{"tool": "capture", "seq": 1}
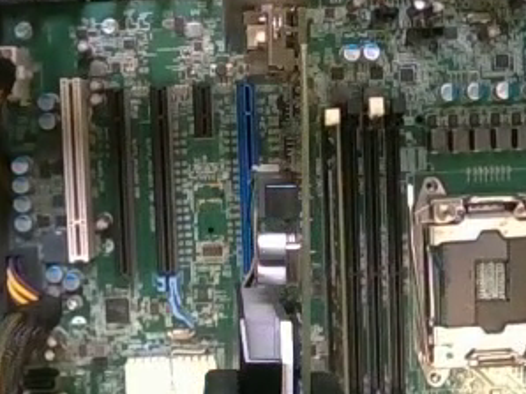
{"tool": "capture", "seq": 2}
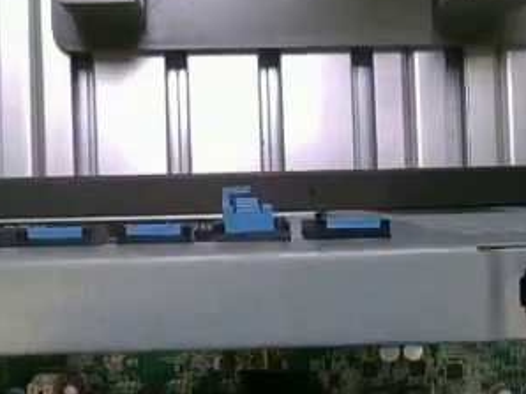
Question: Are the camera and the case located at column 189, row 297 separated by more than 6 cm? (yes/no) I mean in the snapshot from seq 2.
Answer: yes

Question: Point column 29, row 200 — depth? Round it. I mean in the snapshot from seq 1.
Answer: 32 cm

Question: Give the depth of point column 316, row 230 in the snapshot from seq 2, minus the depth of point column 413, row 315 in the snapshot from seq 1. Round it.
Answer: -20 cm

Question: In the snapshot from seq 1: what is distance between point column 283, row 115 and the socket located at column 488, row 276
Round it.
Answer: 13 cm

